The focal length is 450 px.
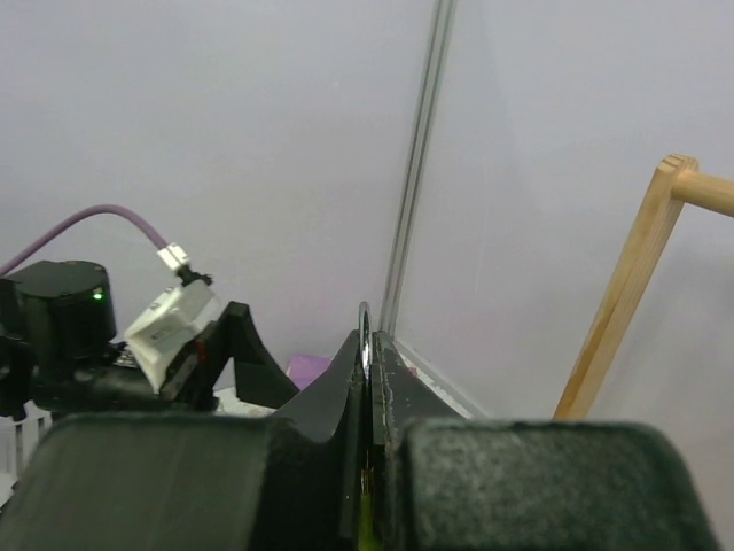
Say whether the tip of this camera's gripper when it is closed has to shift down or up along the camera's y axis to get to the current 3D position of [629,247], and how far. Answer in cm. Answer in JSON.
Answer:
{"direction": "up", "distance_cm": 5.2}

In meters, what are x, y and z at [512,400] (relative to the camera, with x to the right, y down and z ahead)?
(0.280, 0.237, 0.888)

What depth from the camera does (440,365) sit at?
3.412 feet

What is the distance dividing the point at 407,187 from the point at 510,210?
264mm

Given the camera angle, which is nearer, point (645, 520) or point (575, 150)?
point (645, 520)

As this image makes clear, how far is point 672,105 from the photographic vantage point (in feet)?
1.944

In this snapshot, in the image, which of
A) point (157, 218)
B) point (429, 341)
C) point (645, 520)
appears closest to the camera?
point (645, 520)

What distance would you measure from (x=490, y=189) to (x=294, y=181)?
37.1 cm

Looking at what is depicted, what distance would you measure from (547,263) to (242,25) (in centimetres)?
62.7

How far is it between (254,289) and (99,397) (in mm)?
572

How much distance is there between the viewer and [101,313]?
0.325 meters

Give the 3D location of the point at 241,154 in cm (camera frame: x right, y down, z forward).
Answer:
(-22.2, -21.6, 76.6)

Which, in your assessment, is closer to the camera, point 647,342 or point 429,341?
point 647,342

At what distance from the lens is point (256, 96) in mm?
739

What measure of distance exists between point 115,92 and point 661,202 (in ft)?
2.281

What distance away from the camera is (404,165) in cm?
98.3

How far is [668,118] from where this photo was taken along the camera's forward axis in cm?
59.8

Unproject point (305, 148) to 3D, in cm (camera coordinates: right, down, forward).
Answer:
(-12.1, -24.5, 83.2)

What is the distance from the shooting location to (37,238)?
0.646 meters

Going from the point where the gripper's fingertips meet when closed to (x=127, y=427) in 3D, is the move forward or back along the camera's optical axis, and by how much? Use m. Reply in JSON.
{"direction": "back", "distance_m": 0.115}

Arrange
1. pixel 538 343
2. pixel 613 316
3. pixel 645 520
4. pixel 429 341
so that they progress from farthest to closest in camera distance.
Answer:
pixel 429 341, pixel 538 343, pixel 613 316, pixel 645 520

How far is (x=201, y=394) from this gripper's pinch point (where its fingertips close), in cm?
26.5

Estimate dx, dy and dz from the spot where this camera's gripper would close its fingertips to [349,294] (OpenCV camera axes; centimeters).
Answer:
(-5.0, 1.4, 90.5)

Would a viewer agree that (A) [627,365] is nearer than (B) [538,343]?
Yes

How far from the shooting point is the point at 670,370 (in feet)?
2.116

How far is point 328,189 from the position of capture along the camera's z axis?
899 millimetres

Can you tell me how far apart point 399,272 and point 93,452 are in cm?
106.5
